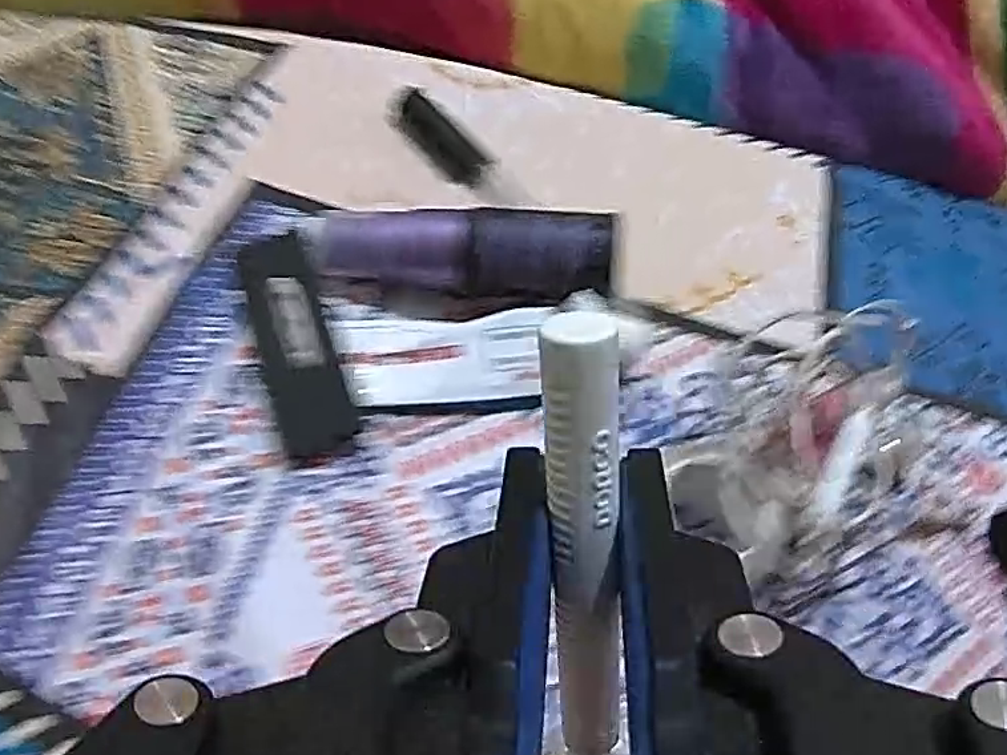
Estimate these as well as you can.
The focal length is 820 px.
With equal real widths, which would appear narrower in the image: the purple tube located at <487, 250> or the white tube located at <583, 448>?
The purple tube
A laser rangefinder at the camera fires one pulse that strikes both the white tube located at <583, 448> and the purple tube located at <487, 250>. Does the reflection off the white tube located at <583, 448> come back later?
No
